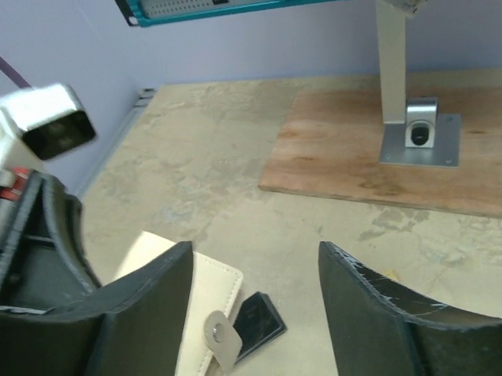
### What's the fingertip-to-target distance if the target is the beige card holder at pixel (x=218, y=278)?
8.5 centimeters

